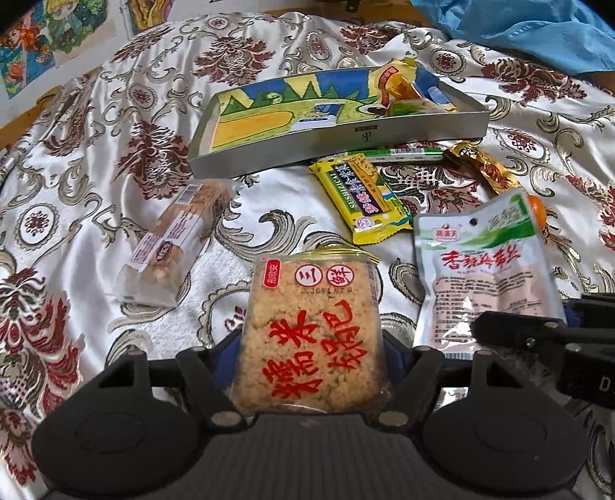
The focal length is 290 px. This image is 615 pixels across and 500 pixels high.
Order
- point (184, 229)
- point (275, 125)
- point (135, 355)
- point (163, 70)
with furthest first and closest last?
point (163, 70) → point (275, 125) → point (184, 229) → point (135, 355)

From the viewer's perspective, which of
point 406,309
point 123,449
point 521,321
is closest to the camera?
point 123,449

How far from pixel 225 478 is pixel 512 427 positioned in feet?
0.204

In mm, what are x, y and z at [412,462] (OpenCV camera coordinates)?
(21, 39, 45)

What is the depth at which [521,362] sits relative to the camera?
0.120 metres

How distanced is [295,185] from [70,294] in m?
0.217

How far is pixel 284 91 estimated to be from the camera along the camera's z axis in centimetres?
42.0

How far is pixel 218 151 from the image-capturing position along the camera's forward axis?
0.857 ft

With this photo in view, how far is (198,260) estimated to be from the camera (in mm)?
203

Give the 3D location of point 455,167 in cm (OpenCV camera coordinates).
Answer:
(14.7, -10.1, 25.0)

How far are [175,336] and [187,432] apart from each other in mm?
115

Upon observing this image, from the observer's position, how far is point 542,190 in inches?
8.80

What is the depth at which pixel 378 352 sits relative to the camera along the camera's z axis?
13.3 centimetres

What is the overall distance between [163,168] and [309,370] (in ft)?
1.014

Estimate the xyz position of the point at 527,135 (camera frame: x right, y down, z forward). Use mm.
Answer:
(293, -178, 270)

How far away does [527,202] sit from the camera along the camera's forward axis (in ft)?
0.512

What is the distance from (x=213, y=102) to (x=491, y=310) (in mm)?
476

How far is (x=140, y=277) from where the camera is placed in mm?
160

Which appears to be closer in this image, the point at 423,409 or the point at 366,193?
the point at 423,409

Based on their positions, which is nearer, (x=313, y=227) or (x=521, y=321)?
(x=521, y=321)

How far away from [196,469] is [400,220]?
209 mm

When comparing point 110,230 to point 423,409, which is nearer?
point 423,409

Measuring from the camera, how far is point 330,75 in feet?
1.379
